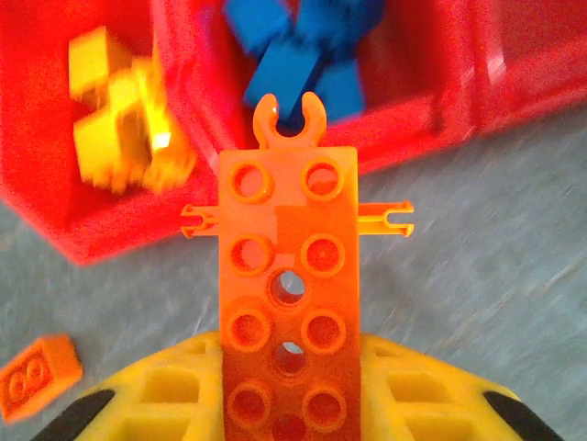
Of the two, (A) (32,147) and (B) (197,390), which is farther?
(A) (32,147)

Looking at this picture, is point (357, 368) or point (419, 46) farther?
point (419, 46)

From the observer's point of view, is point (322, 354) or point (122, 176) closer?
point (322, 354)

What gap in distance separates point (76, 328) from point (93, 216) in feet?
0.279

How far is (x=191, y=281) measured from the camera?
0.232 m

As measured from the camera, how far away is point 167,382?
0.231 ft

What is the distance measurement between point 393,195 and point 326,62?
86 millimetres

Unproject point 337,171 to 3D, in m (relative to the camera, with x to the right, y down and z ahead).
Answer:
(0.008, -0.010, 0.075)

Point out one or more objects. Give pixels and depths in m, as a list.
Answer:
- long orange plate [289, 303]: 0.079 m

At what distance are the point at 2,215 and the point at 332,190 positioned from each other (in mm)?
332

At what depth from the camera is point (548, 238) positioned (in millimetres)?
178

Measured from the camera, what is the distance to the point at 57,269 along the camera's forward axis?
0.266m

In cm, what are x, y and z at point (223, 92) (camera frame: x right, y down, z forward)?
(-3.8, -6.4, 18.3)

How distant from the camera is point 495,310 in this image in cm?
17.9

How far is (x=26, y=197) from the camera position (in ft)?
0.643

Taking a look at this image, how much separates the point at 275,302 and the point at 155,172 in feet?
0.620

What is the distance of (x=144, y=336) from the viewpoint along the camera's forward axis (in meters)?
0.234

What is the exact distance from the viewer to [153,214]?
7.96 inches
